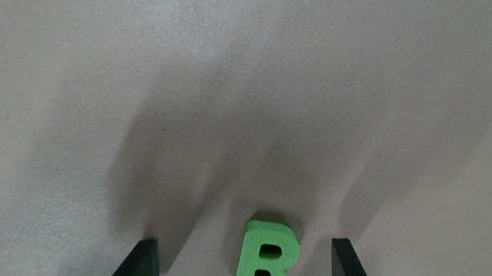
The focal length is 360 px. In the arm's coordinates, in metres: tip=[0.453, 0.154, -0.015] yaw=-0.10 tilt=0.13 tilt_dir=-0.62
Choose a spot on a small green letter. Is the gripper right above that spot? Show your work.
Small green letter: pixel (271, 245)
Where the gripper would land: (244, 250)
Error right in the picture ≈ 0.011 m
Error up in the picture ≈ 0.006 m
Picture right, in the arm's axes = (cos(yaw), sin(yaw)) = (cos(-0.10), sin(-0.10)) = (0.995, -0.100)
Picture up, in the arm's axes = (-sin(yaw), cos(yaw)) = (0.100, 0.995)
Move = error right × picture right + error up × picture up = 0.011 × (0.995, -0.100) + 0.006 × (0.100, 0.995) = (0.012, 0.005) m
New position = tip + move = (0.453, 0.154) + (0.012, 0.005) = (0.465, 0.159) m
Length of the move = √(0.012² + 0.005²) = 0.013 m
Lined up (within 0.02 m)? 0.013 < 0.02, so yes
